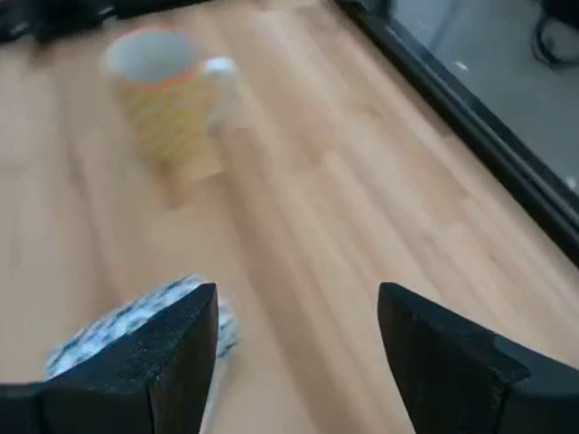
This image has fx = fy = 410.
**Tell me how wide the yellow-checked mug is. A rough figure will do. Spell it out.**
Ten centimetres

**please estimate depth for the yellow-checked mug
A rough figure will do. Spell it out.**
Thirty-two centimetres

